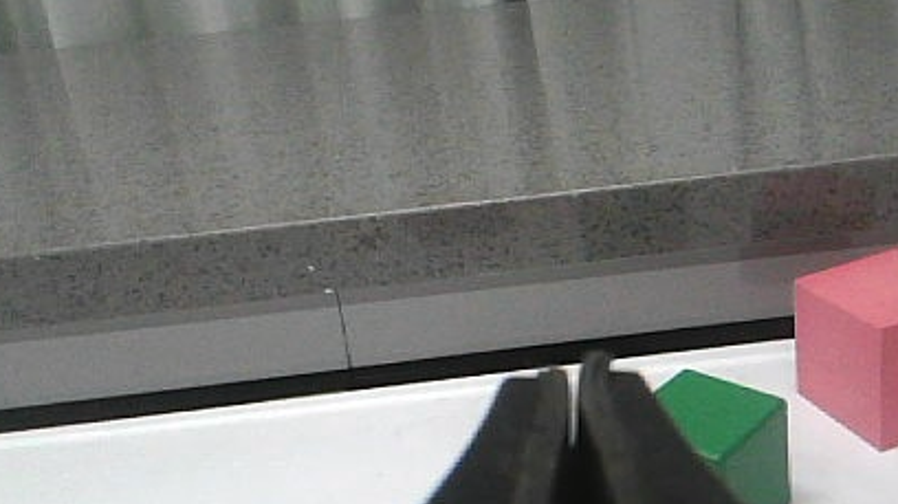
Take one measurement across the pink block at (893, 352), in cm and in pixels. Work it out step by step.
Physical span: about 9.3 cm
Opposite edges: (893, 249), (893, 445)
Apparent span = 445 - 249 = 196 px
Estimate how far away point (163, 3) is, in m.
1.152
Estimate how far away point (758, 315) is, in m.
0.564
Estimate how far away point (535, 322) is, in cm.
56.5
